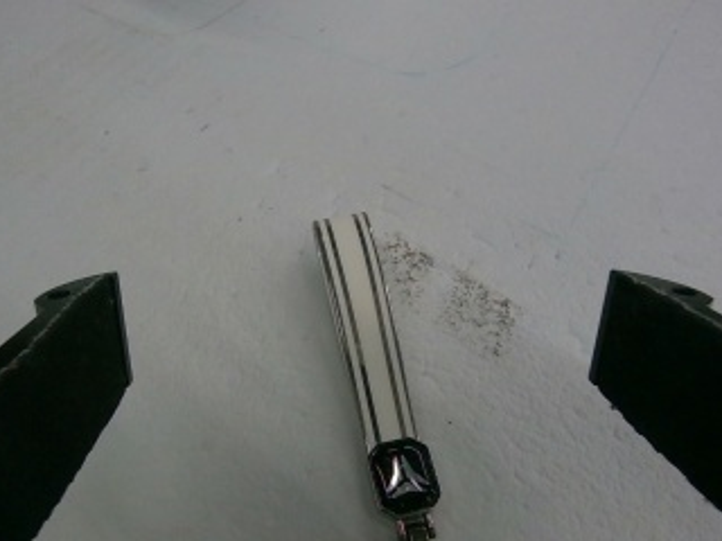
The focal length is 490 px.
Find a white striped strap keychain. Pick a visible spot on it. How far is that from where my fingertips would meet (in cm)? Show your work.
Where the fingertips would meet: at (344, 307), depth ≈ 11.2 cm
White striped strap keychain: at (398, 456), depth ≈ 12.3 cm
Forward = object depth − fingertip depth = 12.3 − 11.2 = 1.1 cm
Right of the fingertips ≈ 1.5 cm
Down from the fingertips ≈ 3.8 cm
Straight-line distance = √(forward² + right² + down²) = √(1.1² + 1.5² + 3.8²) = 4.2 cm
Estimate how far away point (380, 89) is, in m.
0.217
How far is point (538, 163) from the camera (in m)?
0.188
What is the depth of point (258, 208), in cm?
18.3
